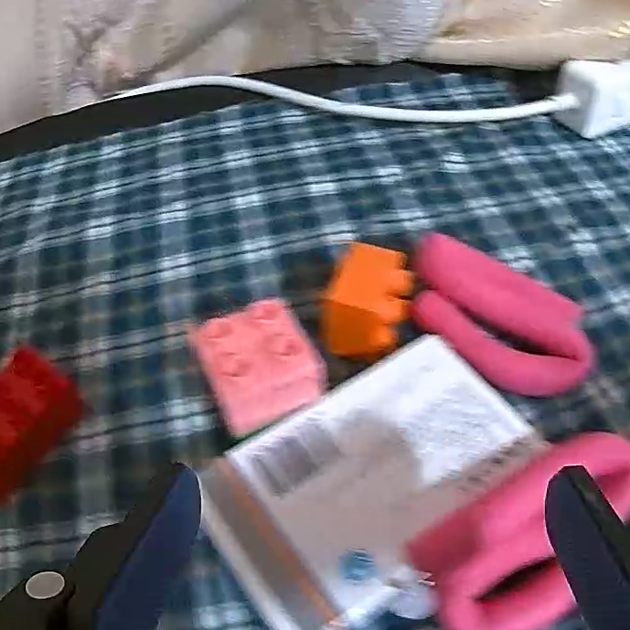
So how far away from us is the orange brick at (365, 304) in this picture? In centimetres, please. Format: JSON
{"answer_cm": 19.4}
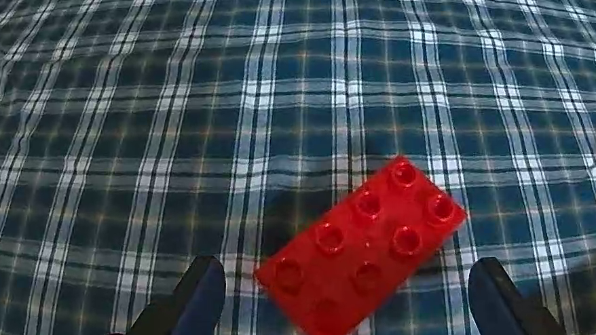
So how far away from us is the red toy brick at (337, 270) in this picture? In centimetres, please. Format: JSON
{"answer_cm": 11.6}
